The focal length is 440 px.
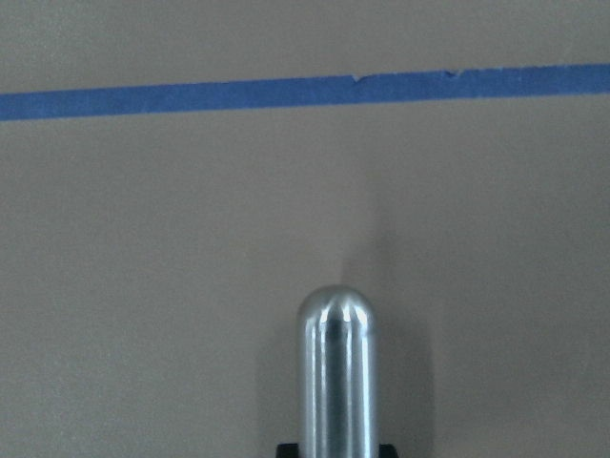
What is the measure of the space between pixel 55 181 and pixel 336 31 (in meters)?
0.11

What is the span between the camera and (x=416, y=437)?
153 millimetres

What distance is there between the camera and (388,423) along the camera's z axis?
0.507 ft

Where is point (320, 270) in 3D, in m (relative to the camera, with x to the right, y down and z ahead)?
(0.005, 0.014, 0.155)

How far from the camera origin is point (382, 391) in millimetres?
154

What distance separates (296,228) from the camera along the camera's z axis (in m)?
0.15

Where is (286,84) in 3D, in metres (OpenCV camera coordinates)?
(-0.007, -0.050, 0.152)

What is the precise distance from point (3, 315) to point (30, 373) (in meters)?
0.02

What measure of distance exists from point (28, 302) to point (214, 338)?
0.235 feet

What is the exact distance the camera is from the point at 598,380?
15.0 cm

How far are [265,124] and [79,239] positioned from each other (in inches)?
3.13

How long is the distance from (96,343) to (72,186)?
5.8 cm

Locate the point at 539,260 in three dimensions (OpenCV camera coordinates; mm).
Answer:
(79, 10, 149)

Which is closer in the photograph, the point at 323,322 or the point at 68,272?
the point at 323,322

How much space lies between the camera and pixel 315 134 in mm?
152

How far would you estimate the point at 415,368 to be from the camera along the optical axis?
0.501 feet

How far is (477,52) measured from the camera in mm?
146

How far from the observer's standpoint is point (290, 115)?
153 mm

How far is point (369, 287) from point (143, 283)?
0.266ft

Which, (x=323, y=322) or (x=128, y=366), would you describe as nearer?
(x=323, y=322)
